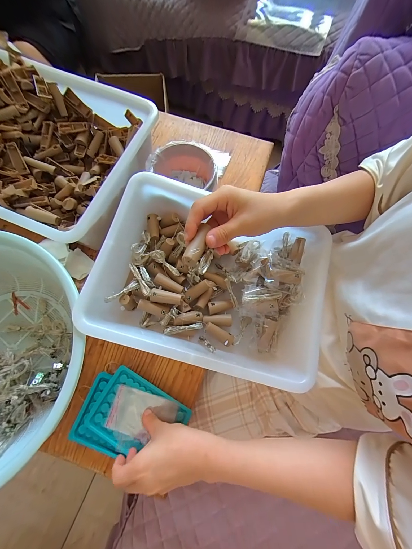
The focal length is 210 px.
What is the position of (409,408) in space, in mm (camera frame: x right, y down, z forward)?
(169, 112, 176)

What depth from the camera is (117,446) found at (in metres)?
0.308

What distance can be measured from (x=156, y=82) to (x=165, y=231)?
2.922ft

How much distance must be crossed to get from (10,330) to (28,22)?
105.9 cm

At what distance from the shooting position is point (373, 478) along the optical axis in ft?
0.698

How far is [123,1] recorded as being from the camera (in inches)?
30.06

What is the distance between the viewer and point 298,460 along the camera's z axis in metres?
0.247

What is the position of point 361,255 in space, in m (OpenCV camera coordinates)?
(0.194, -0.024, 0.265)

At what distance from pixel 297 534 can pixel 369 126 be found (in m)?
0.684

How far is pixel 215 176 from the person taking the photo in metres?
0.373

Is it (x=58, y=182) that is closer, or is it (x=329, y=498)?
(x=329, y=498)

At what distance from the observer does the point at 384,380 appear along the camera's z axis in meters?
0.197

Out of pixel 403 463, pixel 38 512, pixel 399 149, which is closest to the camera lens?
pixel 403 463

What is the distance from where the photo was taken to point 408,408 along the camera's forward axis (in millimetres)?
177

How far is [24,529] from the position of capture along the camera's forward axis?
0.715 metres

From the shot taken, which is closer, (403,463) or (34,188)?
(403,463)

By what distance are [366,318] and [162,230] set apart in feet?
1.074

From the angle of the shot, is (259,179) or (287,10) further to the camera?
(287,10)

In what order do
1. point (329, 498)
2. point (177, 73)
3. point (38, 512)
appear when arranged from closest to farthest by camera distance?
point (329, 498) → point (38, 512) → point (177, 73)

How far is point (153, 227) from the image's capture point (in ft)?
1.259

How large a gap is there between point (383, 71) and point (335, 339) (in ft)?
1.293

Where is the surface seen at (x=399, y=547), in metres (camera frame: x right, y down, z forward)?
(0.165, 0.233, 0.181)

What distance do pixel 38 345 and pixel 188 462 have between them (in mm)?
300
